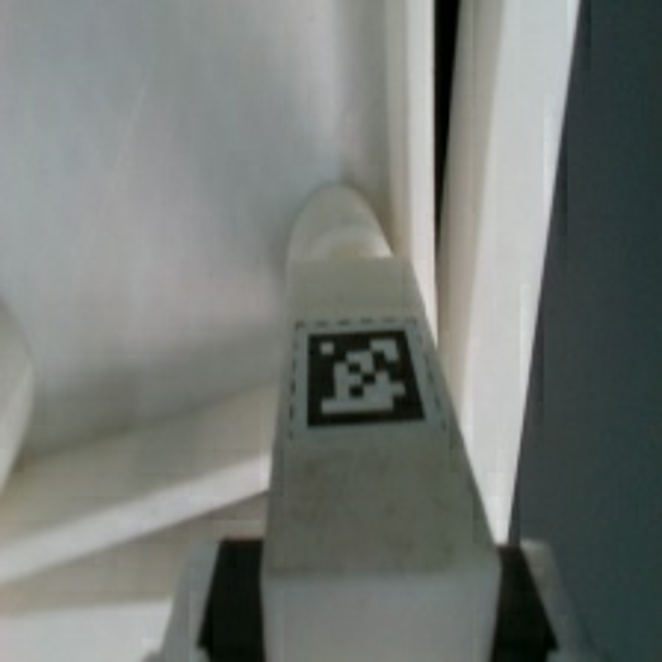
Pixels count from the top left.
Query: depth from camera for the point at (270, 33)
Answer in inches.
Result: Estimated at 5.3 inches.
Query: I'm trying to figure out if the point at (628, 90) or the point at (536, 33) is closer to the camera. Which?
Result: Looks like the point at (536, 33).
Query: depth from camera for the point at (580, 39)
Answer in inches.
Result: Close to 6.0 inches.
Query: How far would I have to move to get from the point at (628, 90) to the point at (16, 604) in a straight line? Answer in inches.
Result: Close to 8.5 inches.
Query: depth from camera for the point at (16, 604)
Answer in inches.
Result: Roughly 5.5 inches.
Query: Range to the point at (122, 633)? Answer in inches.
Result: Roughly 5.7 inches from the viewpoint.
